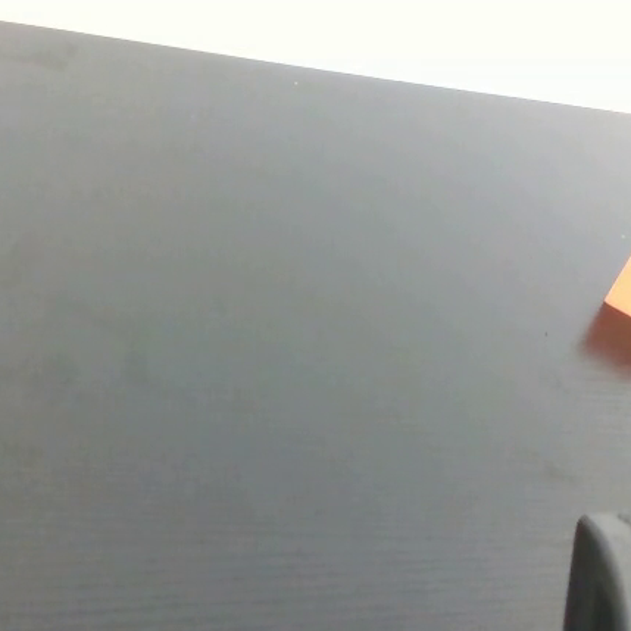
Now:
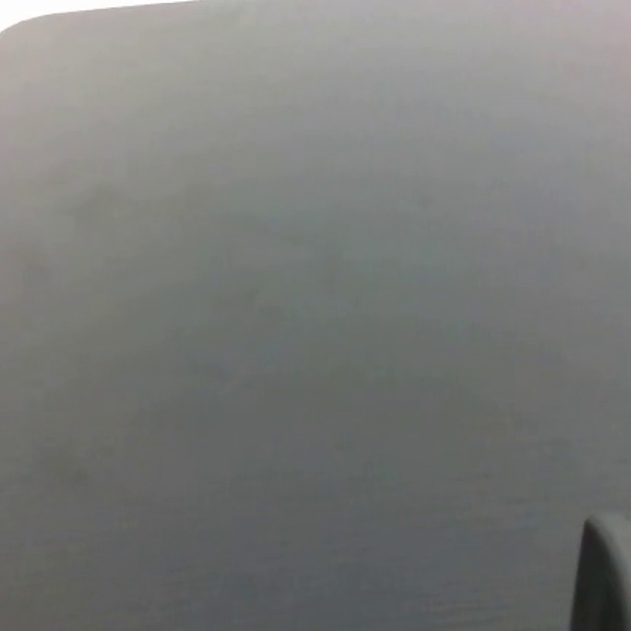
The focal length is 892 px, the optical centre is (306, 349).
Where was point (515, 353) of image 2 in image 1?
[285, 484]
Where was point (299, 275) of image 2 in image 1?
[118, 380]
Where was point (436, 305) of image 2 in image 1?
[229, 428]
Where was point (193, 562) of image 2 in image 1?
out of view
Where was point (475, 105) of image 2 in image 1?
[283, 227]
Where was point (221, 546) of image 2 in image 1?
out of view
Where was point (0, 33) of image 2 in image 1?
out of view
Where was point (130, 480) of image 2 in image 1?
out of view
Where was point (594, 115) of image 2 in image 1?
[374, 260]
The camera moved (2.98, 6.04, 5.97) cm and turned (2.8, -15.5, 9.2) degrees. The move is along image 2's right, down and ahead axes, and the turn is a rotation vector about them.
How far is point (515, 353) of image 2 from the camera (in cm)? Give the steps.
In image 1: (285, 484)
Lens distortion: small
Without the rotation = (285, 484) rotated by (-2.8, 15.5, -9.2) degrees = (558, 516)
Shift in y = 516 - 353 = 163 px
Pixels from centre = 516 - 349 = 167 px
Depth = (focal length * move down - pixels from centre * move ahead) / shift = (892 * 6.04 - 167 * 5.97) / 163 = (5387.68 - 996.99) / 163 = 4390.69 / 163 = 26.9 cm
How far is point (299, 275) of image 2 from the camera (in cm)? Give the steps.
In image 1: (118, 380)
Lens distortion: small
Without the rotation = (118, 380) rotated by (-2.8, 15.5, -9.2) degrees = (372, 433)
Shift in y = 433 - 275 = 158 px
Pixels from centre = 433 - 349 = 84 px
Depth = (focal length * move down - pixels from centre * move ahead) / shift = (892 * 6.04 - 84 * 5.97) / 158 = (5387.68 - 501.48) / 158 = 4886.2 / 158 = 30.9 cm
